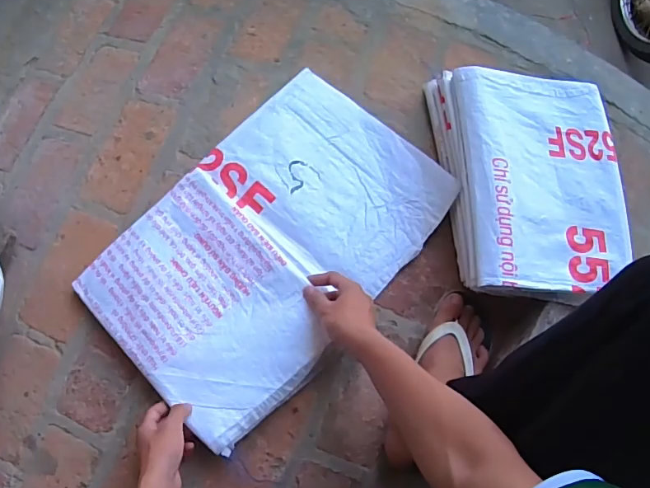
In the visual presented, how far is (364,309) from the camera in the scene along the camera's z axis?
62.6 centimetres

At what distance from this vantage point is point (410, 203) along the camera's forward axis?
77.4cm

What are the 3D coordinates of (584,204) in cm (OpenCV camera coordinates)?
(39.3, -6.8, 68.5)

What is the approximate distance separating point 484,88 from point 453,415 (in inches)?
19.56

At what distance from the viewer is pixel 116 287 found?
67.7 centimetres

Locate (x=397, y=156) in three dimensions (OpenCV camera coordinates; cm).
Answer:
(12.0, -13.9, 79.7)

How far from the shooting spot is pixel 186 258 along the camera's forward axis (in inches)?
27.55

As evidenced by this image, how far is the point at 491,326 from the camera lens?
72.6 centimetres

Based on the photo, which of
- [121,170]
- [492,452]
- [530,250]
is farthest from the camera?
[121,170]

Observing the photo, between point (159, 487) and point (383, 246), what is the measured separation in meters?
0.455

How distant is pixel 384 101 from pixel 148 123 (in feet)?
1.310

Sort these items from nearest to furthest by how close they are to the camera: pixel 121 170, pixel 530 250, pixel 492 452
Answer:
1. pixel 492 452
2. pixel 530 250
3. pixel 121 170

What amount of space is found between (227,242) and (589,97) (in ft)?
2.061

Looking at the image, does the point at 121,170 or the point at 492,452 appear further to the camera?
the point at 121,170

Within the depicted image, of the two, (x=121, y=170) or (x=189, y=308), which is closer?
(x=189, y=308)

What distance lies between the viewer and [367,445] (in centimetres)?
67.6

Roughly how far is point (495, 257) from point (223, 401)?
1.335ft

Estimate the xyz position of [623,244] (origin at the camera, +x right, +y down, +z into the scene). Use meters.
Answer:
(0.454, -0.015, 0.663)

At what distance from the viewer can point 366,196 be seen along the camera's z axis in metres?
0.773

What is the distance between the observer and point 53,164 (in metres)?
0.763

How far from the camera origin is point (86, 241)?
728 millimetres

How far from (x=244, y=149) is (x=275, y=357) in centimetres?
32.6
